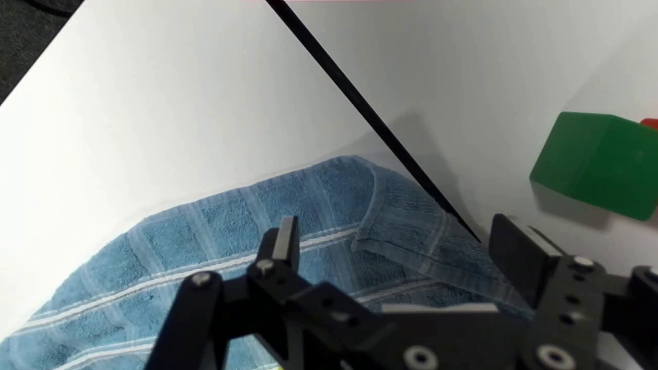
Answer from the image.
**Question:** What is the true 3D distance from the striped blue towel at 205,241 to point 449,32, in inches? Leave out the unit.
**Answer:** 9.4

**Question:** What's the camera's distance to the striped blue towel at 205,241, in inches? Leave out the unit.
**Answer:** 11.2

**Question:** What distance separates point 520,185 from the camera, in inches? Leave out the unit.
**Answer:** 10.0

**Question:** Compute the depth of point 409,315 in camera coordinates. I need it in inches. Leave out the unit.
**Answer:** 3.5

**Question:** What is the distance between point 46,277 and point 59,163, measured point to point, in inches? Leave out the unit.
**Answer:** 4.3

